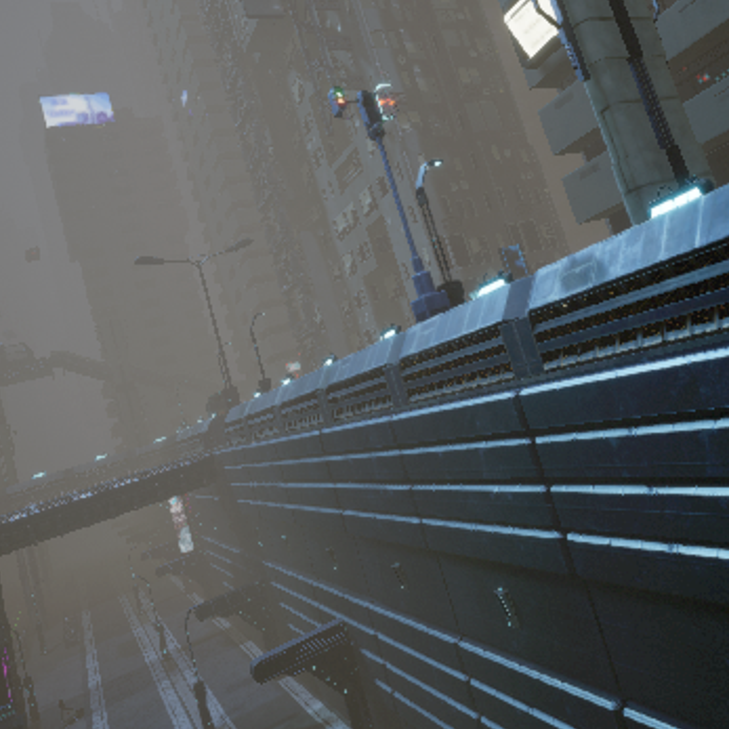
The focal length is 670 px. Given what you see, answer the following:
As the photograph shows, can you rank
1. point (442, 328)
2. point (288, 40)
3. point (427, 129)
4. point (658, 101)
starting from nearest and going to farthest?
point (658, 101), point (442, 328), point (427, 129), point (288, 40)

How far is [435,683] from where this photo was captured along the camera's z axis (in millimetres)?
20433

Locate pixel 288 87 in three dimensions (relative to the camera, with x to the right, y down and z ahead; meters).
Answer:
(-6.26, -23.44, 54.26)

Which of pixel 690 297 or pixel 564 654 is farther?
pixel 564 654

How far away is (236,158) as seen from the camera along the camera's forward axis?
7825cm

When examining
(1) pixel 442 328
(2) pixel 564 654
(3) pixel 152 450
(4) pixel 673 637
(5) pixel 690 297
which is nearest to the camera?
(5) pixel 690 297

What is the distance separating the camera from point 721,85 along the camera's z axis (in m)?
19.1

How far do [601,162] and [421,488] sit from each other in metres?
14.4

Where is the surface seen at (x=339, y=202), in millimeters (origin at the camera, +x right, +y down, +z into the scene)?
(-1848, -12786, 51218)

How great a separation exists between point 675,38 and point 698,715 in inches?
739

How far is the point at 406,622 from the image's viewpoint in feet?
70.1

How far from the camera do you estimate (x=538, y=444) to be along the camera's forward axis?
42.8 feet

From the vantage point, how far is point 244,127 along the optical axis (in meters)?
60.2

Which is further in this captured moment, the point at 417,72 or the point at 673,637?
the point at 417,72

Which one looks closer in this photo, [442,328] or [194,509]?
[442,328]

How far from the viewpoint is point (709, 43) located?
19788mm

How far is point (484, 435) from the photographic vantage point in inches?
581

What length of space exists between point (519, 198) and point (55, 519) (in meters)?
34.3

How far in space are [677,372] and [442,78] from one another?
41.0 m

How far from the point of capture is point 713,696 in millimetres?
11119

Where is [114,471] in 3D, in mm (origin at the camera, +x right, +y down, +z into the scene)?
(-25412, 10405, 72753)

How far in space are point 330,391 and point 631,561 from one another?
1383cm

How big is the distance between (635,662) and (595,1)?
12692mm
